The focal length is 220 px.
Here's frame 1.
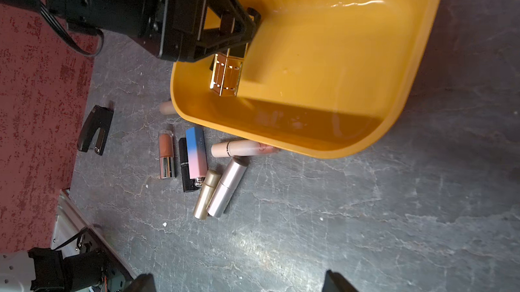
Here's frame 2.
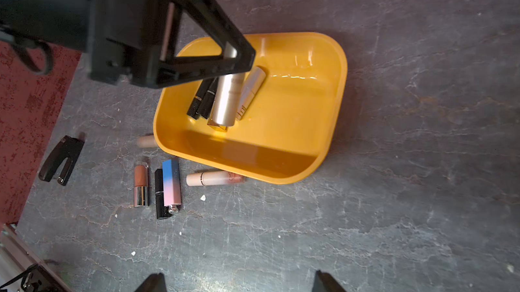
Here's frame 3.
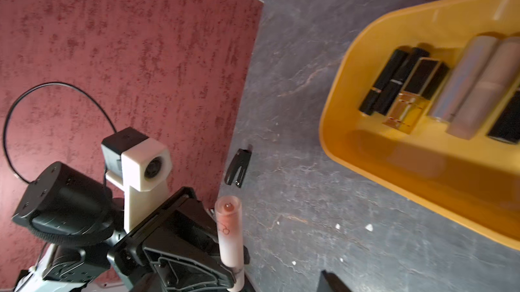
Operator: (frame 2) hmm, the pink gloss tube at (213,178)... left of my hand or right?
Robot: Left.
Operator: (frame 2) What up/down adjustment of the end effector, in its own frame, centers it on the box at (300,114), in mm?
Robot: 11 millimetres up.
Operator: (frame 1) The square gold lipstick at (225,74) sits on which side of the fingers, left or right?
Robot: Left.
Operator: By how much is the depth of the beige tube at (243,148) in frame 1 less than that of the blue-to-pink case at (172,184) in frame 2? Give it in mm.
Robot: 75 millimetres.
